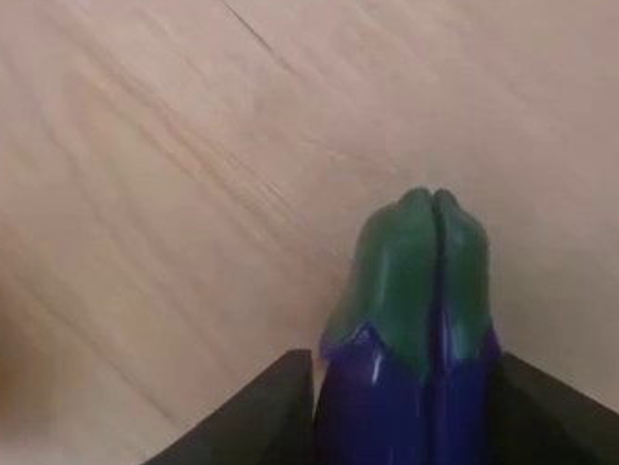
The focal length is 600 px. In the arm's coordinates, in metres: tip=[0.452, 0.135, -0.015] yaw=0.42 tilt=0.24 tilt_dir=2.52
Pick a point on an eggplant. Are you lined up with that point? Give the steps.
Eggplant: at (408, 405)
Spot straight below the gripper: (412, 376)
Offset right in the picture ≈ 0.000 m
Offset up in the picture ≈ 0.003 m
Picture right, in the arm's axes = (cos(yaw), sin(yaw)) = (cos(0.42), sin(0.42)) = (0.913, 0.408)
Picture up, in the arm's axes = (-sin(yaw), cos(yaw)) = (-0.408, 0.913)
Move = offset right * picture right + offset up * picture up = 0.000 * (0.913, 0.408) + 0.003 * (-0.408, 0.913) = (-0.001, 0.003) m
Goal = tip + move = (0.452, 0.135) + (-0.001, 0.003) = (0.451, 0.138) m
Distance to move = sqrt((-0.001)^2 + 0.003^2) = 0.003 m
Lined up (within 0.02 m)? 0.003 < 0.02, so yes
